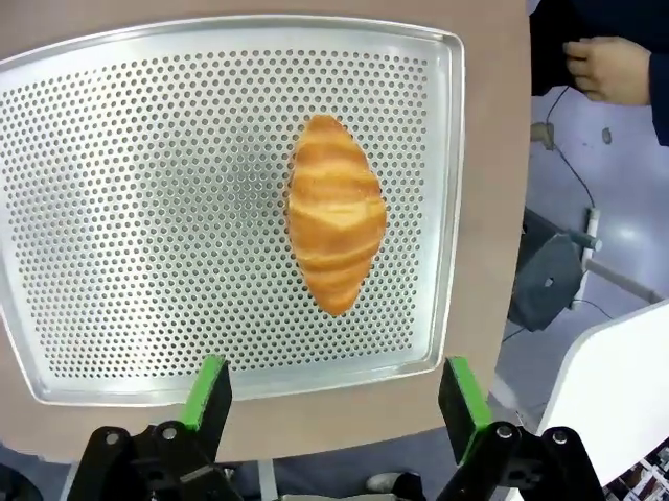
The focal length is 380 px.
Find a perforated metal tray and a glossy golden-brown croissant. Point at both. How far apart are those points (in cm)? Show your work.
Perforated metal tray: pixel (106, 209), depth ≈ 24.9 cm
Glossy golden-brown croissant: pixel (335, 214), depth ≈ 23.8 cm
Gap across the image ≈ 17.4 cm
Depth gap = 24.9 - 23.8 = 1.1 cm
Distance = sqrt(gap across the image^2 + depth gap^2) = sqrt(17.4^2 + 1.1^2) = 17.4 cm
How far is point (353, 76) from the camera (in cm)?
25.8
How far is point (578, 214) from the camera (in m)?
1.467
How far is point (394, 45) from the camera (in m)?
0.256
